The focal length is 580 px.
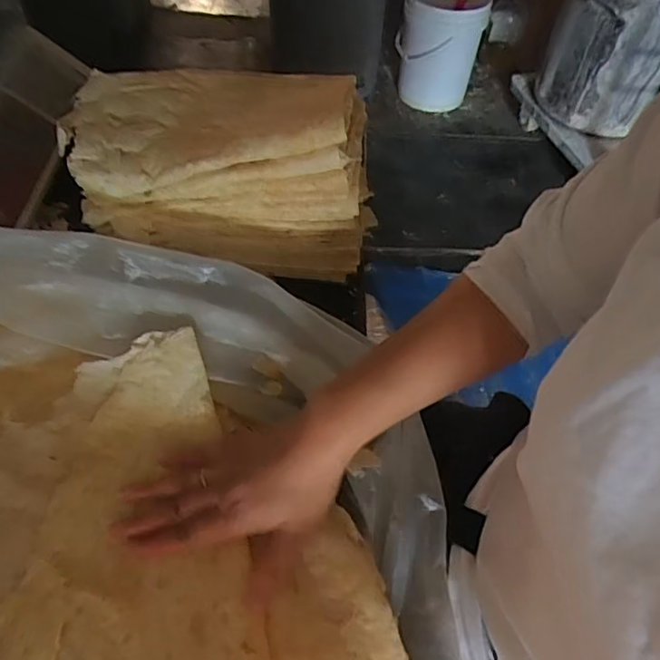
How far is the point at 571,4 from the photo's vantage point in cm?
155.8

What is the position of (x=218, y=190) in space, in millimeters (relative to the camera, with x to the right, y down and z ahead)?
(-101, -127, 531)

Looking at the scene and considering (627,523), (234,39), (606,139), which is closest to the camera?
(627,523)

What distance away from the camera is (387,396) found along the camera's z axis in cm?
40.5

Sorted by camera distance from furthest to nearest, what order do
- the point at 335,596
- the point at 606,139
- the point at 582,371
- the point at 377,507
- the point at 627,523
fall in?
the point at 606,139
the point at 377,507
the point at 335,596
the point at 582,371
the point at 627,523

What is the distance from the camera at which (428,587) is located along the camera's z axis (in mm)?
423

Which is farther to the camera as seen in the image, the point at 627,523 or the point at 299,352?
the point at 299,352

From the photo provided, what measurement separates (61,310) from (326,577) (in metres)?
0.30

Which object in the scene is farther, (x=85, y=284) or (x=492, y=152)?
(x=492, y=152)

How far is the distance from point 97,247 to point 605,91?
176.0 cm

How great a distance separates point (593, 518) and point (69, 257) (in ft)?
1.41

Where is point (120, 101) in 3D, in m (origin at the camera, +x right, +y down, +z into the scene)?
(-0.213, -0.231, 0.590)

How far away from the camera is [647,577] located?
0.726 ft

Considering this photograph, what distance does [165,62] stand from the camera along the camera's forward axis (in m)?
2.25

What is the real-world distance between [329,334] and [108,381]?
18.8 cm

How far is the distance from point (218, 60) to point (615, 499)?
7.893 feet

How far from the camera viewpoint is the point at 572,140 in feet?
6.21

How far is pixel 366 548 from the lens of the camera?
442 millimetres

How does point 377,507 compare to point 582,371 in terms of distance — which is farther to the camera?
point 377,507

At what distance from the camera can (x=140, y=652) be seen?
0.39 m

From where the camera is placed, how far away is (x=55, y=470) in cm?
45.7

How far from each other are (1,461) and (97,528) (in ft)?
0.32

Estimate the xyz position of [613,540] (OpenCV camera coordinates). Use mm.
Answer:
(115, 86, 237)
